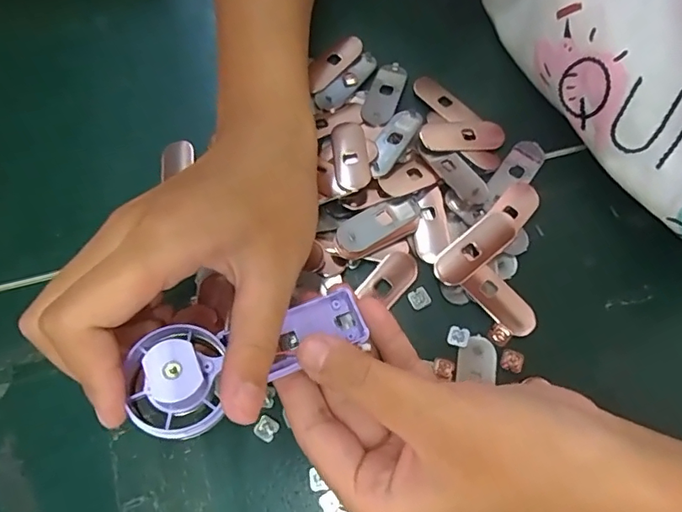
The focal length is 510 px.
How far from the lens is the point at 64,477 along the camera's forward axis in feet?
0.78

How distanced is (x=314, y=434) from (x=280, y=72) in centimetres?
15.7

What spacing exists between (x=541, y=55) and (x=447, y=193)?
0.09 metres

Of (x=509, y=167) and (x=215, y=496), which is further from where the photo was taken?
(x=509, y=167)

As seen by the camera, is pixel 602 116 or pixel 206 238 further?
pixel 602 116

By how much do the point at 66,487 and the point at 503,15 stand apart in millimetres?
341

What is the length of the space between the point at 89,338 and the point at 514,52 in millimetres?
275

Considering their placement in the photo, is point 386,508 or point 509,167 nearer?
point 386,508

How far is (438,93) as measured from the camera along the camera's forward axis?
0.999ft

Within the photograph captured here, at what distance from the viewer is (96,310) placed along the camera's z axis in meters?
0.16

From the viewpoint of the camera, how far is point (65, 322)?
156 millimetres

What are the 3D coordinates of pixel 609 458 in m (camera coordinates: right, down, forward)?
(0.087, 0.066, 0.166)

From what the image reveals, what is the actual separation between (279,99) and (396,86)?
0.343 feet

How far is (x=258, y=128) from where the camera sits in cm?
22.3

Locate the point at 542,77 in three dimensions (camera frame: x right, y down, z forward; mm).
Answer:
(112, -99, 285)

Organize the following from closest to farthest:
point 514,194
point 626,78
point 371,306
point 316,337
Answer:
point 316,337
point 371,306
point 626,78
point 514,194

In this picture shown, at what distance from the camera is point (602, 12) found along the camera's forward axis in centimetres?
23.1

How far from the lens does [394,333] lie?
219mm

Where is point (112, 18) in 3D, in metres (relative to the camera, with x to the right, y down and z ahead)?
(-0.147, -0.153, 0.329)

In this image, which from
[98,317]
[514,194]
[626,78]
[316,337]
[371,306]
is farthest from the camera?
[514,194]

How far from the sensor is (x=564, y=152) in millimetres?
298

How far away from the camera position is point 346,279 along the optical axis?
0.27 m

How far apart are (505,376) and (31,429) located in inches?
9.02
